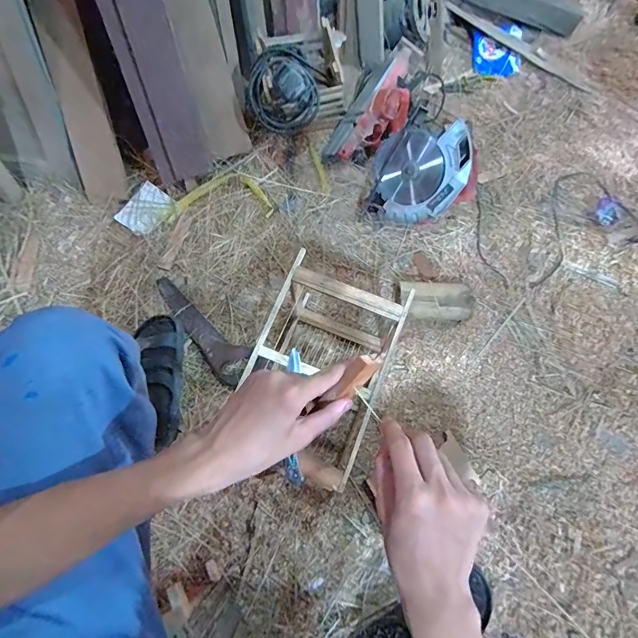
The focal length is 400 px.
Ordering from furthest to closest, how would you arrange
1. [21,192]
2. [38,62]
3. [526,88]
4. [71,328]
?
1. [526,88]
2. [21,192]
3. [38,62]
4. [71,328]

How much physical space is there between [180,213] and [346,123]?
49.3cm

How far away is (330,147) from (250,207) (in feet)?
0.931

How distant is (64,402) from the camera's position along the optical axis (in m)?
0.342

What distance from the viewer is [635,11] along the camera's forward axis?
1249 millimetres

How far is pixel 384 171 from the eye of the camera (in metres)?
0.889

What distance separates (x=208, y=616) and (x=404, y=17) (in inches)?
56.51

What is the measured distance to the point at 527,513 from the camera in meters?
0.769

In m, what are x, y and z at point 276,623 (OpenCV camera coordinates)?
(-0.074, 0.529, 0.689)

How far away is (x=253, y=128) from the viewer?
3.441 feet

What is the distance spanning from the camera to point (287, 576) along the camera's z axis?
0.718 m

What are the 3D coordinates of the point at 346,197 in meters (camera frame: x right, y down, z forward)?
(0.074, -0.322, 1.052)

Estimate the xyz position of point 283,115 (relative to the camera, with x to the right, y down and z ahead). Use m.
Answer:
(-0.089, -0.508, 0.988)

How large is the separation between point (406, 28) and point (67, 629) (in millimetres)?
1416

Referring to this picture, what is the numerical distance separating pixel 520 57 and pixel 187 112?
99.8cm

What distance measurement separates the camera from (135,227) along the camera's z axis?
1021 mm

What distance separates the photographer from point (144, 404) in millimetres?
425

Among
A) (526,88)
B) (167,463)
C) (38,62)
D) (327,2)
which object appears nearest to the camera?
(167,463)

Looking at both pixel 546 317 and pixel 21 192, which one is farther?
pixel 21 192

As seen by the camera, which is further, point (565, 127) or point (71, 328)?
point (565, 127)

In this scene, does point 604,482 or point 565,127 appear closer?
point 604,482

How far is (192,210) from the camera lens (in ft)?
3.312

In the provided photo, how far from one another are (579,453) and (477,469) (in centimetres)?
22.3
